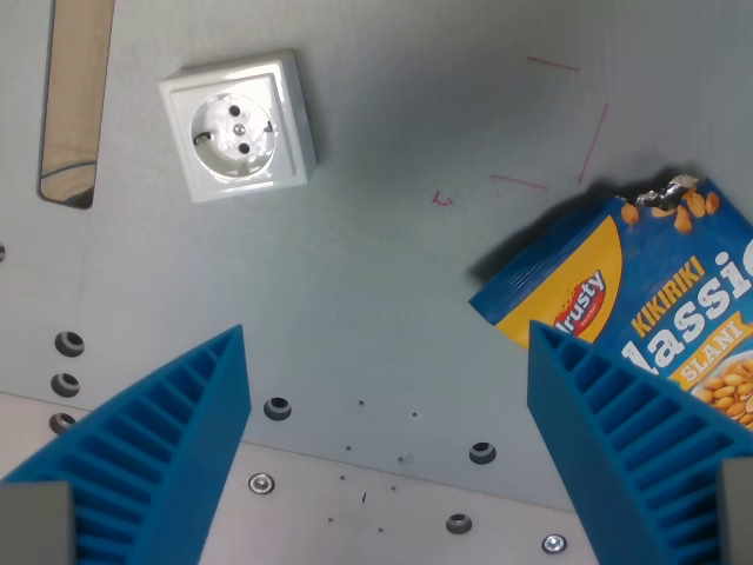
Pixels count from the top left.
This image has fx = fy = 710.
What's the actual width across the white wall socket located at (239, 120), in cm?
6.8 centimeters.
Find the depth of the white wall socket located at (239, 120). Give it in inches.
14.4 inches.
